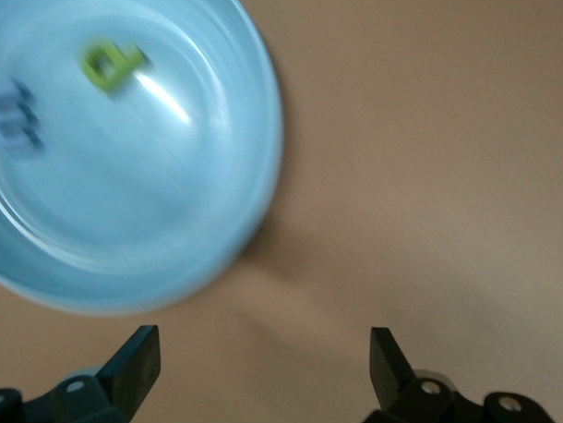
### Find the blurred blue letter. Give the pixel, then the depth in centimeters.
column 15, row 117, 20.4 centimetres

